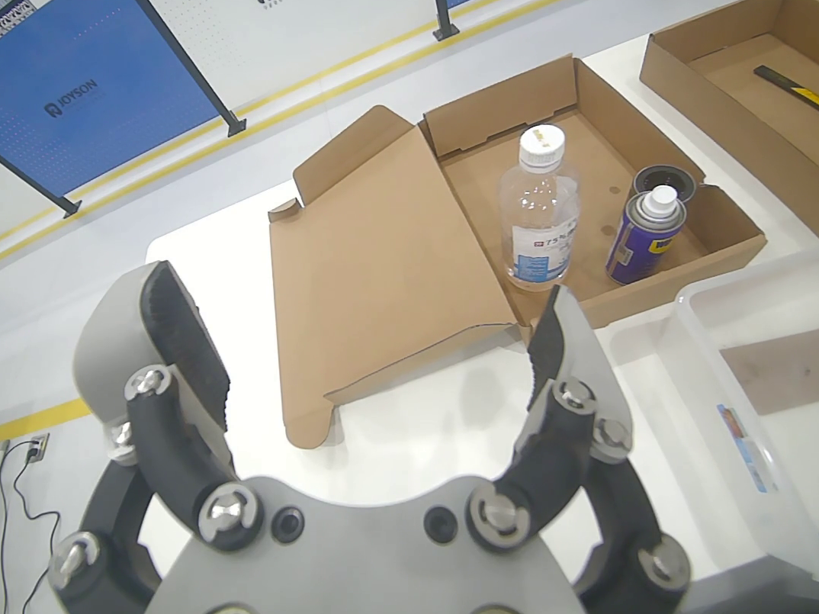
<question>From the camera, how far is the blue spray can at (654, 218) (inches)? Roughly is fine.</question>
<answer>approximately 11 in</answer>
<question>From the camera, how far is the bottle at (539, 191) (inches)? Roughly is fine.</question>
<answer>approximately 11 in</answer>
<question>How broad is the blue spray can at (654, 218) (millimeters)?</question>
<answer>approximately 44 mm</answer>
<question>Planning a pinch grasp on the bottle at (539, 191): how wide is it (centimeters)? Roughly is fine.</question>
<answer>approximately 6 cm</answer>
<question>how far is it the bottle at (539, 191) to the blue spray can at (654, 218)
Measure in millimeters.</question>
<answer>approximately 100 mm</answer>
